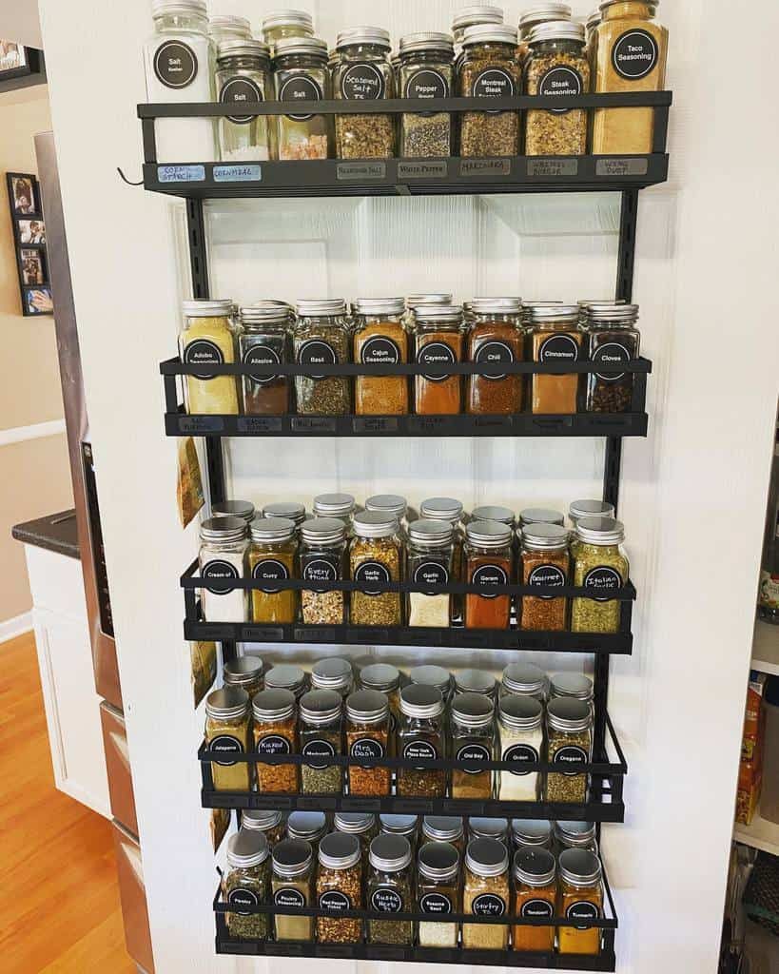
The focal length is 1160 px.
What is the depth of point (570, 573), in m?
1.003
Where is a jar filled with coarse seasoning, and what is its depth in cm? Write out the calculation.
Location: (560, 84)
Edge pixels: (555, 155), (559, 21)
Size in pixels = sqrt((559 - 555)^2 + (155 - 21)^2) = 134 px
Actual size ≈ 10.6 cm
Depth = focal length * actual size / size in pixels = 1160 * 10.6 / 134 = 91.8 cm
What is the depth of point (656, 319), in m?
1.029
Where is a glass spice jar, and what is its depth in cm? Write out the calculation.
Location: (360, 87)
Edge pixels: (362, 28), (365, 158)
Size in pixels = sqrt((365 - 362)^2 + (158 - 28)^2) = 130 px
Actual size ≈ 10.4 cm
Depth = focal length * actual size / size in pixels = 1160 * 10.4 / 130 = 92.8 cm
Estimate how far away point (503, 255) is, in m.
1.045
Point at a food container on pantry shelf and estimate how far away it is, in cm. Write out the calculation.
Location: (490, 83)
Edge pixels: (489, 156), (491, 25)
Size in pixels = sqrt((491 - 489)^2 + (156 - 25)^2) = 131 px
Actual size ≈ 10.4 cm
Depth = focal length * actual size / size in pixels = 1160 * 10.4 / 131 = 92.1 cm
